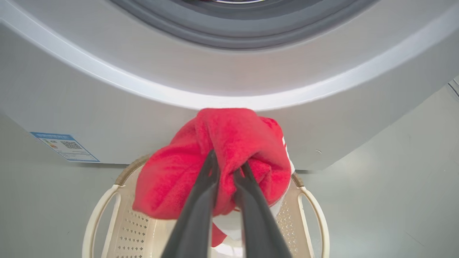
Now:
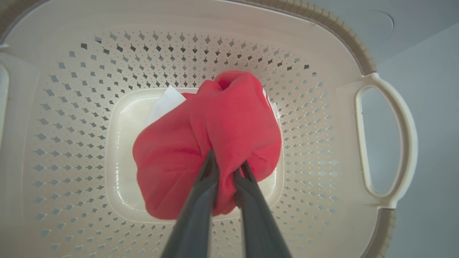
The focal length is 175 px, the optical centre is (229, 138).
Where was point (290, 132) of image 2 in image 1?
[288, 225]
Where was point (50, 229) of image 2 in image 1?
out of view
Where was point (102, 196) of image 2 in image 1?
out of view
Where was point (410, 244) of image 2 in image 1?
out of view
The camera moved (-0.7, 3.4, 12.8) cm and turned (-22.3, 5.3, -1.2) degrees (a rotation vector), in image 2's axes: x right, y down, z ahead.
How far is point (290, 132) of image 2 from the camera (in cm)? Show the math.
Same point in image 1: (288, 225)
Lens distortion: small
Without the rotation = (288, 225) rotated by (22.3, -5.3, 1.2) degrees = (264, 150)
Disparity in x = 264 - 290 = -26 px
Pixels from centre = 264 - 229 = 35 px
Depth = (focal length × move right - pixels from centre × move ahead) / disparity = (175 × (-0.7) - 35 × 12.8) / (-26) = (-122.5 - 448) / (-26) = -570.5 / (-26) = 21.9 cm
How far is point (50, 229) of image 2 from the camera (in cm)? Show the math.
Same point in image 1: out of view, so can't triangulate
Depth by eye ≈ 13.2 cm
